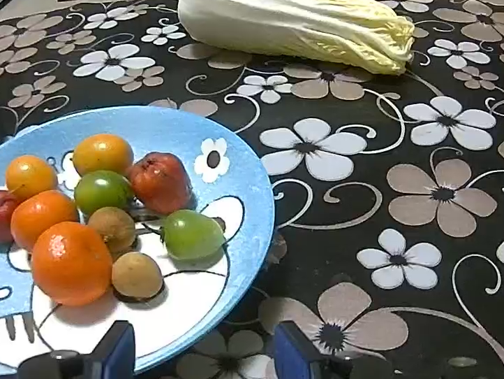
Query: Is the measured width of the green fruit at (193, 235) below 7 centimetres? Write 1 for yes and 0 for no.
Result: 1
Query: Does the brown round fruit at (135, 276) have a width above 1 centimetre? Write 1 for yes and 0 for no.
Result: 1
